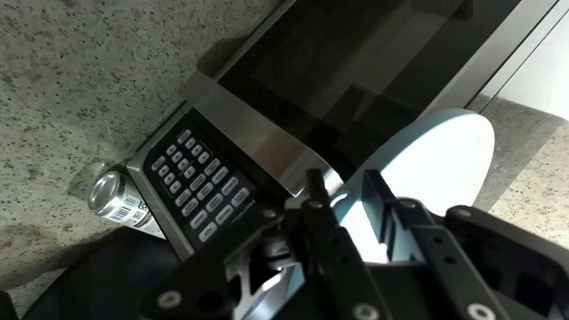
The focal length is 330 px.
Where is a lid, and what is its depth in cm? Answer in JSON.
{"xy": [107, 185], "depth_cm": 36.6}
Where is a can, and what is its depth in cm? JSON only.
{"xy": [115, 202], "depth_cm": 35.4}
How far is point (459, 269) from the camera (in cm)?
8.5
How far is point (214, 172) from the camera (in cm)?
29.2
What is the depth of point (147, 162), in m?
0.341
